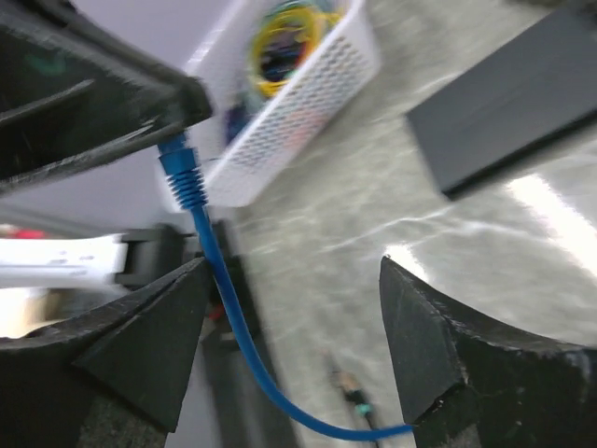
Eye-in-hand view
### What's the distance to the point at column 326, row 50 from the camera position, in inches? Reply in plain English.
In this image, the depth of the point at column 326, row 50 is roughly 14.4 inches.

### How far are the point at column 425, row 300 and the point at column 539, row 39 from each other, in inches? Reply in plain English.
The estimated distance from the point at column 539, row 39 to the point at column 425, row 300 is 12.4 inches.

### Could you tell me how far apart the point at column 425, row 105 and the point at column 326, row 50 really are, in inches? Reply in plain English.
The point at column 425, row 105 and the point at column 326, row 50 sit about 4.4 inches from each other.

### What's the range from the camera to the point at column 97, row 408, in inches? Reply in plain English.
The depth of the point at column 97, row 408 is 2.8 inches.

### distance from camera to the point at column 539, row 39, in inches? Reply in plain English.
From the viewpoint of this photo, the point at column 539, row 39 is 11.9 inches away.

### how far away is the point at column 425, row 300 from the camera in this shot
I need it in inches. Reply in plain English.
Relative to the camera, the point at column 425, row 300 sits at a depth of 3.9 inches.

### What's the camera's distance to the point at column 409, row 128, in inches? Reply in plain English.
Along the camera's viewing axis, the point at column 409, row 128 is 14.4 inches out.

